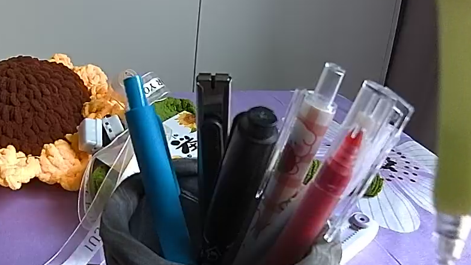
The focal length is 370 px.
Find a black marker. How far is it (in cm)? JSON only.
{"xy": [252, 140], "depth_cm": 9.4}
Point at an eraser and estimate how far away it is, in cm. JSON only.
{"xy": [89, 133], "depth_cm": 25.8}
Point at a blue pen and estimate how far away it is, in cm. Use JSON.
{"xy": [145, 127], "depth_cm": 11.1}
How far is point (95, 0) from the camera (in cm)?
54.3
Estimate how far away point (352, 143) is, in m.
0.087
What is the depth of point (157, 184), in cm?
11.2
